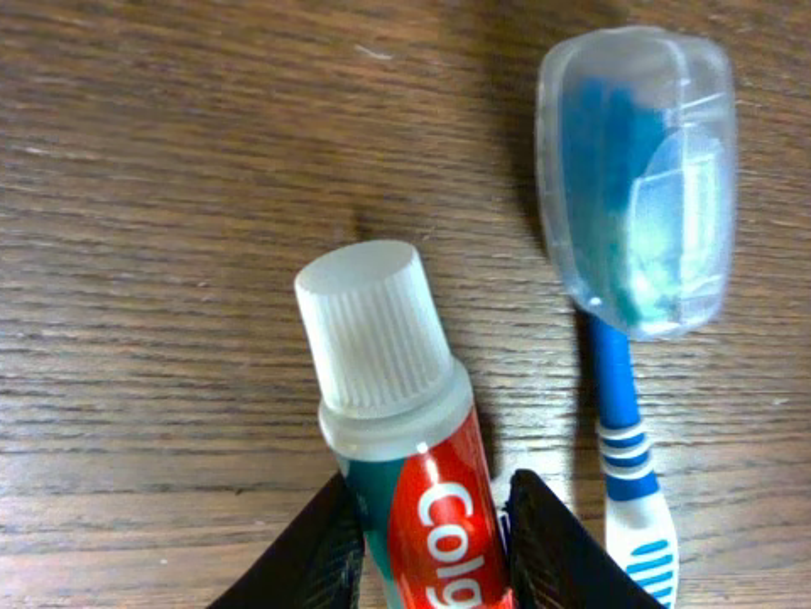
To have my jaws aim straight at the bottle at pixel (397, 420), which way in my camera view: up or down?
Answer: Up.
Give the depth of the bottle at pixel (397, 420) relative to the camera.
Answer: 7.3cm.
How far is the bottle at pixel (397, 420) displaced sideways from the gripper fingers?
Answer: Left: 0.4cm.
